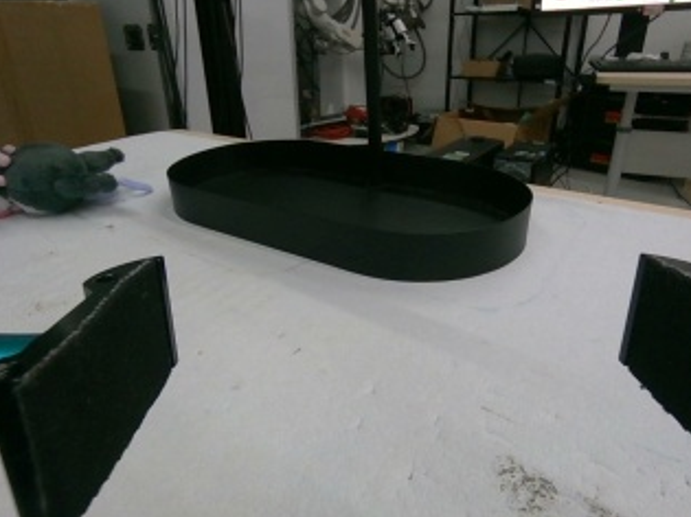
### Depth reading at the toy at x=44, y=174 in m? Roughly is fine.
0.37

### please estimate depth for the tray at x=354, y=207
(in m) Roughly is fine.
0.38

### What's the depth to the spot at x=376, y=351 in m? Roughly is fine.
0.21

